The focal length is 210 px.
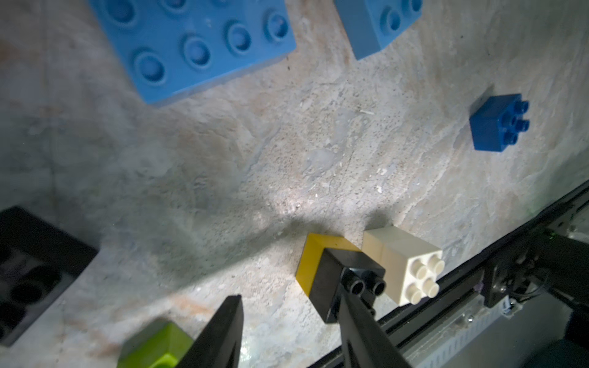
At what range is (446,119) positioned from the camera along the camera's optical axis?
16.3 centimetres

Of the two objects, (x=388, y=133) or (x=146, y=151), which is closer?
(x=146, y=151)

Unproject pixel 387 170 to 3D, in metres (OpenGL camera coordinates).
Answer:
(0.071, 0.011, -0.151)

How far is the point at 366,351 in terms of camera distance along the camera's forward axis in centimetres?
6.6

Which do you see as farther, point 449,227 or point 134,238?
point 449,227

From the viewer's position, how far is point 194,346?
0.07m

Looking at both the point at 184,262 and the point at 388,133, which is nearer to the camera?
the point at 184,262

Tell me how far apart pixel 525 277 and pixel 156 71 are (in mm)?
419

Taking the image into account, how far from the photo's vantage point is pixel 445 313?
23.6cm

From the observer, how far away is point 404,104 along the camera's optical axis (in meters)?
0.14

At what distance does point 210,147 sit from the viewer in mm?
101

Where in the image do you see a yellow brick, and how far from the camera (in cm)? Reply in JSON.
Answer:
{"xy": [310, 261], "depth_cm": 12.8}

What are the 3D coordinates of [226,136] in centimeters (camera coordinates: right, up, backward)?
(-3.2, 2.4, -10.3)

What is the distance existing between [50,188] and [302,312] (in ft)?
0.49

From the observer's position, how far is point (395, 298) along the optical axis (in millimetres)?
131

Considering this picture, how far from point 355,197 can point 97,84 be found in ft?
0.47

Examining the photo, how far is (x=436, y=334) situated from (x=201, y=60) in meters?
0.32

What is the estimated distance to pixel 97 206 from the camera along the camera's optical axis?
0.292ft
